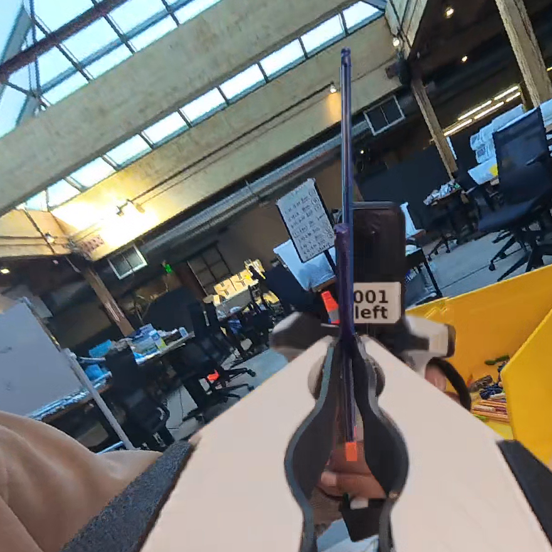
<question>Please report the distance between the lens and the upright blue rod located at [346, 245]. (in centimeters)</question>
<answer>20.3 centimeters</answer>
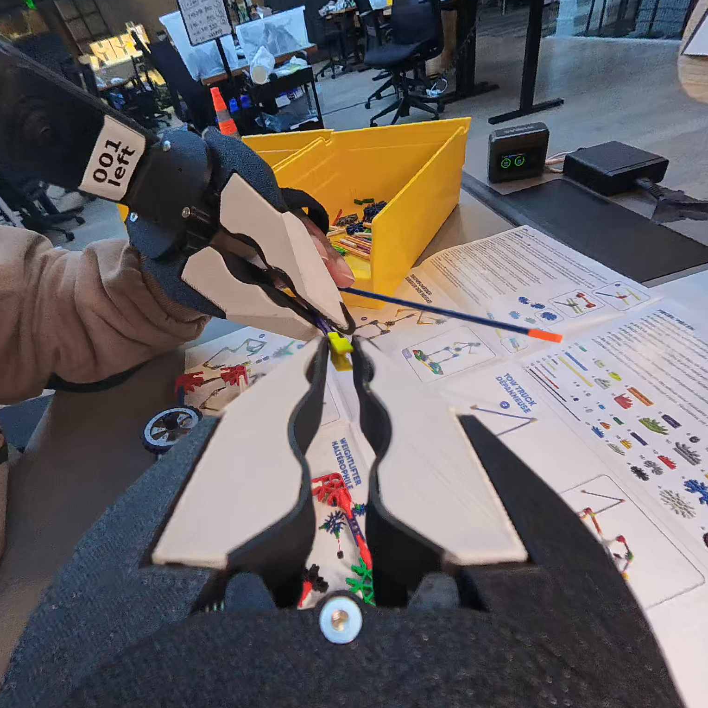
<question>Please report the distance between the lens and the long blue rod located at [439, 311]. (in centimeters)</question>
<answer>24.5 centimeters</answer>
